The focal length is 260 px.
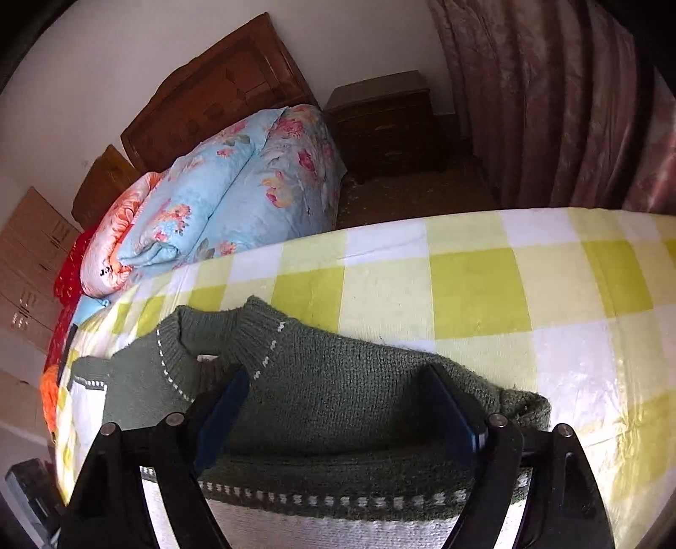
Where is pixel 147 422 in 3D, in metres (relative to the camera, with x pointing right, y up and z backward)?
(-0.168, -0.114, -0.164)

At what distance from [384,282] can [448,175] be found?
45.86 inches

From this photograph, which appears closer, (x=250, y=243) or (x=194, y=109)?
(x=250, y=243)

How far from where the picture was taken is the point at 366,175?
1.203 metres

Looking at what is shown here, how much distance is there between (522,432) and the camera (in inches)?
2.43

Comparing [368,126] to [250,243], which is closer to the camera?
[250,243]

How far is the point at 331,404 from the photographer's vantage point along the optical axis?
0.118 m

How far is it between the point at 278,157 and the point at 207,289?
769 mm

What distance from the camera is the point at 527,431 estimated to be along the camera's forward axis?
0.061 meters

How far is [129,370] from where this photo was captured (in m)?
0.205

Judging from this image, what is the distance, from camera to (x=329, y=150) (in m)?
1.103

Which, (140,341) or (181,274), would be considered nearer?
(140,341)

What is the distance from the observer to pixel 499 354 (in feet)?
0.361

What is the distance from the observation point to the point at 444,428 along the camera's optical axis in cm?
8.1

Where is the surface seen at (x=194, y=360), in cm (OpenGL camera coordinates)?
(-10.7, -5.0, -17.1)

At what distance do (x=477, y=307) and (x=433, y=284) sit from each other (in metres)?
0.029

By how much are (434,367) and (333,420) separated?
53 millimetres

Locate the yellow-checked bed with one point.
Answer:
[478, 287]
